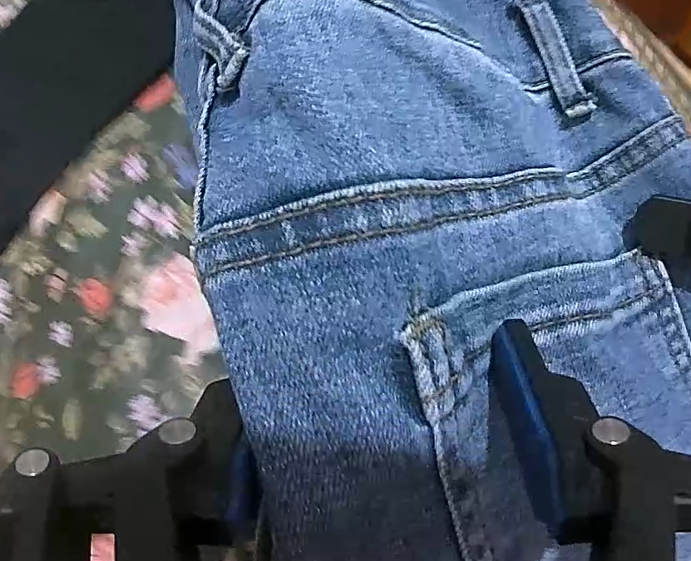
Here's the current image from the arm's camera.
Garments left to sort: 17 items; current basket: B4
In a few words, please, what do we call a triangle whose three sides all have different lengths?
A scalene triangle
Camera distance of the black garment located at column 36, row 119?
0.303 m.
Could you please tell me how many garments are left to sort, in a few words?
17 items
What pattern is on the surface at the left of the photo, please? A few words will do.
A floral print
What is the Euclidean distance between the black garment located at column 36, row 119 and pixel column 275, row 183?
0.304 m.
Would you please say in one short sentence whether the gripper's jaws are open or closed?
The gripper's jaws are open.
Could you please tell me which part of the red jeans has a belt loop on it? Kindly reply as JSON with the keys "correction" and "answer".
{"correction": "The jeans are blue, not red.", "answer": "The waistband, near the top of the photo"}
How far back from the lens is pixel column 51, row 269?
0.238 m.
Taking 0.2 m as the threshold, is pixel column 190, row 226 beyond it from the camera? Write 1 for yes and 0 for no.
1
